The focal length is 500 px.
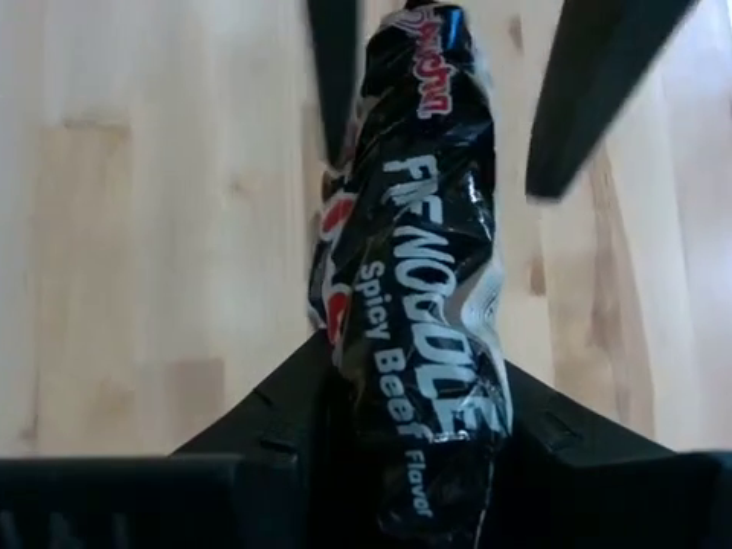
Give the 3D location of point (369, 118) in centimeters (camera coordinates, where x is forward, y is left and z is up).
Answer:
(9.0, -0.1, 2.8)

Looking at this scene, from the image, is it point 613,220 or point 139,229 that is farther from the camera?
point 613,220

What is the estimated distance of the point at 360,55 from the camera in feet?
0.275

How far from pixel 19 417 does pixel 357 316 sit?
231 millimetres

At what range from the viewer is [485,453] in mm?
65

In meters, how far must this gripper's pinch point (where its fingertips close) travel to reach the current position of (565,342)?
0.194

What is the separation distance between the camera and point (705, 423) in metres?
0.282

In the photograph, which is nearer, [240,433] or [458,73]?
[240,433]

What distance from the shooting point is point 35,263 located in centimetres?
23.6

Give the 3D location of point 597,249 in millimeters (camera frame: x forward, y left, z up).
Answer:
(283, -130, 14)

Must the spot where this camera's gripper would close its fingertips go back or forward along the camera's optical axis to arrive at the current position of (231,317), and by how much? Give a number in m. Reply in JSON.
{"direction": "forward", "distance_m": 0.138}

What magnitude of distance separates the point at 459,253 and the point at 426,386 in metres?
0.022

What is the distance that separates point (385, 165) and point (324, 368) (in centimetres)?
3.6

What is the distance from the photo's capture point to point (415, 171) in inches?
3.29

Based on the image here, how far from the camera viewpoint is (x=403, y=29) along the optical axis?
0.098 metres

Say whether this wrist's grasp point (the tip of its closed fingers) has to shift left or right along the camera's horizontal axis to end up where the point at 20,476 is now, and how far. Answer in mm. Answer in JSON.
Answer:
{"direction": "left", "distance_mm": 32}

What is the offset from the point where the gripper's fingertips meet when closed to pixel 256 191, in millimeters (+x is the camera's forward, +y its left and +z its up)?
(147, 64, 62)

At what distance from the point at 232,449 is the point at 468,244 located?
4.6 centimetres

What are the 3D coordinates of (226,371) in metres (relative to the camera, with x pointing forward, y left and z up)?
(0.244, 0.070, -0.048)

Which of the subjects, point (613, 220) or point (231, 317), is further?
point (613, 220)

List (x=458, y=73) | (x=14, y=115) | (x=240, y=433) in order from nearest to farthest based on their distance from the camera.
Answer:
(x=240, y=433), (x=458, y=73), (x=14, y=115)

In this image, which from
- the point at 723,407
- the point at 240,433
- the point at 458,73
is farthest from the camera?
the point at 723,407

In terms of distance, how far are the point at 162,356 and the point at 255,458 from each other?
204 mm

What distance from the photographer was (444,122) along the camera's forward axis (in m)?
0.087

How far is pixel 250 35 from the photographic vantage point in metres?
0.265

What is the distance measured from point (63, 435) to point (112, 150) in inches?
5.57

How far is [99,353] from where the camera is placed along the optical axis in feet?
0.774
